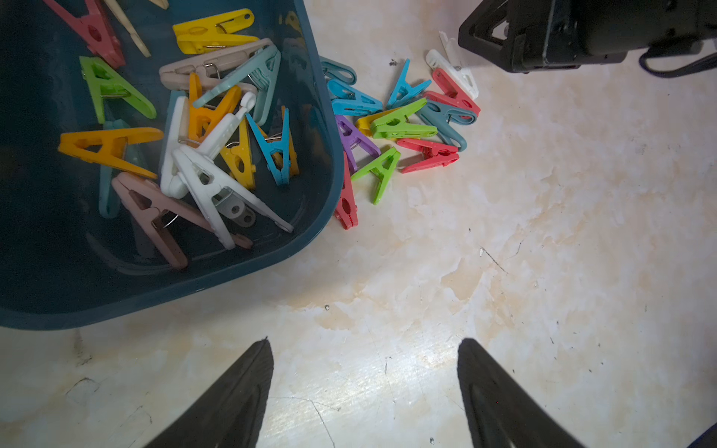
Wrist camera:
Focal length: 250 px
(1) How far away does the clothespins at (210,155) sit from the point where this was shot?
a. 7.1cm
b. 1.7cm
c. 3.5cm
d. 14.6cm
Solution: d. 14.6cm
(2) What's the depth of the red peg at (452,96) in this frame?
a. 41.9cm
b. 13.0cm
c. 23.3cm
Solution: c. 23.3cm
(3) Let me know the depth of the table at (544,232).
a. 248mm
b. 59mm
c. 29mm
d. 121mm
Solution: a. 248mm
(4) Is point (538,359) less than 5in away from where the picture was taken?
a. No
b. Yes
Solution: a. No
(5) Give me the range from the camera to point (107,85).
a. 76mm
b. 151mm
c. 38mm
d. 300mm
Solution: b. 151mm
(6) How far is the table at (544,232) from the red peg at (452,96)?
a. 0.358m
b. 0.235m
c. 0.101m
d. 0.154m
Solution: d. 0.154m
